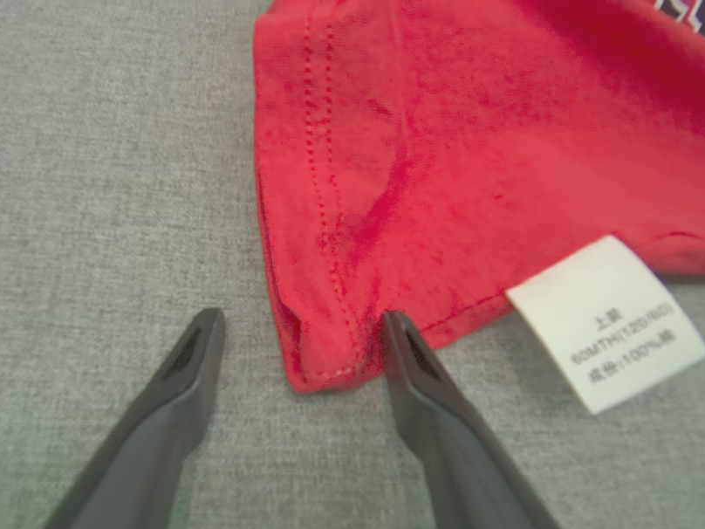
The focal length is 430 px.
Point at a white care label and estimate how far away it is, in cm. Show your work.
Position in the image: (609, 321)
Opposite edges: (564, 259), (653, 385)
Span in pixels = √((653 − 564)² + (385 − 259)²) = 154 px
True span ≈ 3.2 cm
Depth = focal length × true span ÷ span in pixels = 430 × 3.2 ÷ 154 = 8.9 cm
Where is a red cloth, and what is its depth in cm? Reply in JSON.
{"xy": [489, 132], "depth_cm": 13.0}
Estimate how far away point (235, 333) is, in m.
0.098
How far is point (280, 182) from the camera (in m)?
0.101
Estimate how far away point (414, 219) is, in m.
0.116
